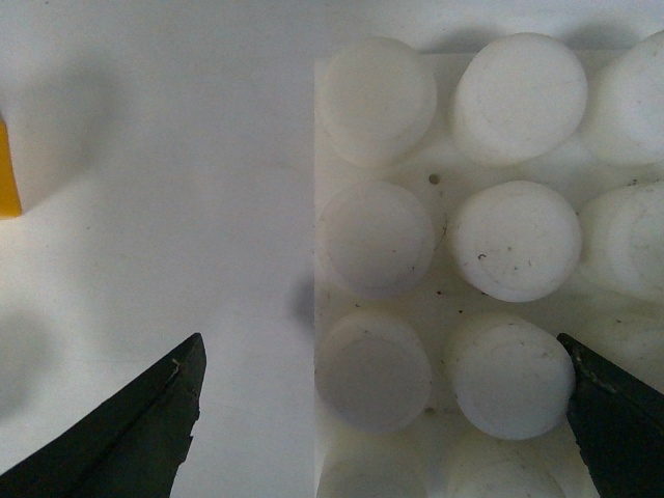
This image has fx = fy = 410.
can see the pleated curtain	no
the yellow block distance from viewpoint	13.5 cm
straight-line distance point x=249, y=193 to point x=358, y=268	5.0 cm
